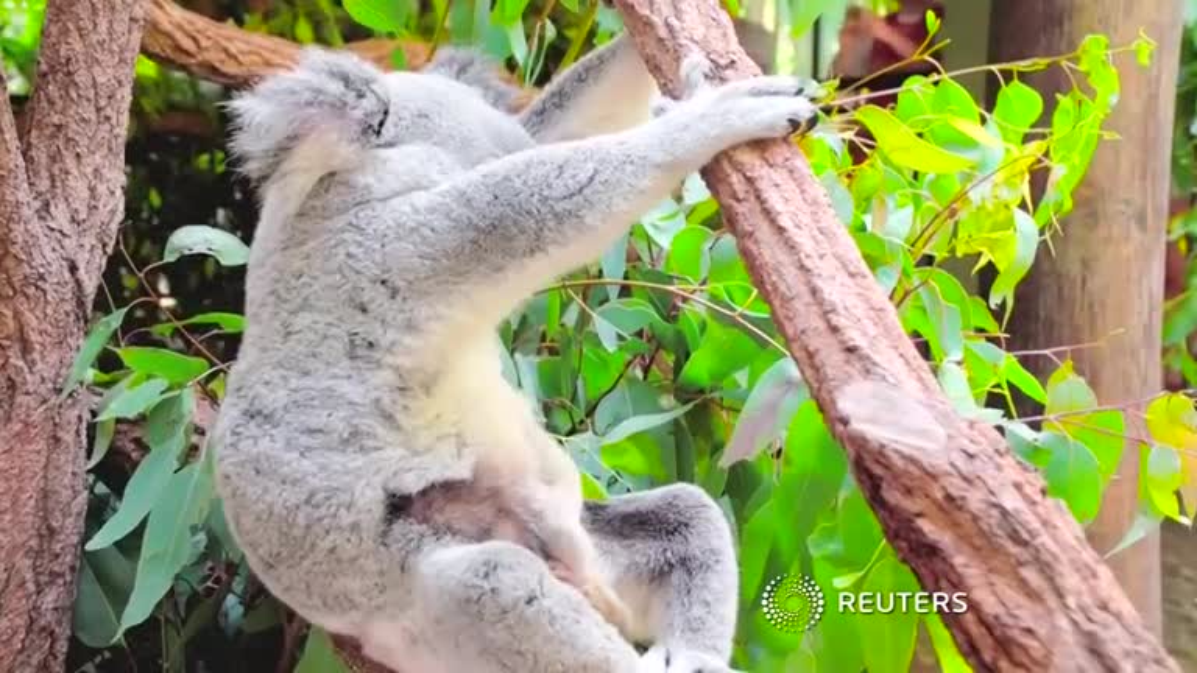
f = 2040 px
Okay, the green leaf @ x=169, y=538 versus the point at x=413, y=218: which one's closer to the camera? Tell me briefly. The point at x=413, y=218 is nearer the lens.
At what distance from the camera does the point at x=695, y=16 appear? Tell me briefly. Its depth is about 1.2 m.
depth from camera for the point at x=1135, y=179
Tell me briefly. Maybe 1.8 m.
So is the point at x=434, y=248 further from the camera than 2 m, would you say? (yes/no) No.
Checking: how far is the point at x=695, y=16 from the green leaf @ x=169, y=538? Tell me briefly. Estimated: 0.6 m.
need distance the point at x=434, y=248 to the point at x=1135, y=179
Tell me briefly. Estimated: 0.8 m.
